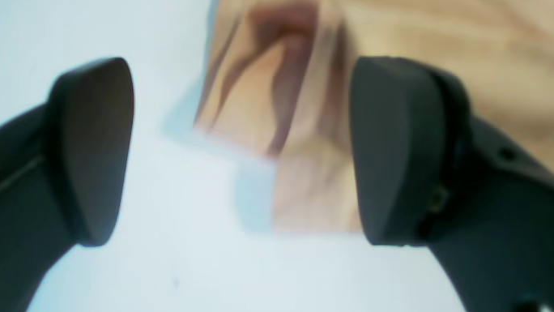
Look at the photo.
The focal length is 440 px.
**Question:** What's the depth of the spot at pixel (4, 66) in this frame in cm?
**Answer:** 20.7

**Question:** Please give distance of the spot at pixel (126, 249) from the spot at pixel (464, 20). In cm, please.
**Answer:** 20.4

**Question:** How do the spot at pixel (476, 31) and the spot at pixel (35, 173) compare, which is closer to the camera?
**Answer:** spot at pixel (35, 173)

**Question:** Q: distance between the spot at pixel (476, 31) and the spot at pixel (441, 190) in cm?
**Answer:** 18.3

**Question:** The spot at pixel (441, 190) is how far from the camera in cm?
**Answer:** 8.4

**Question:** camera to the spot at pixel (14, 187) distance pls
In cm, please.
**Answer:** 7.2

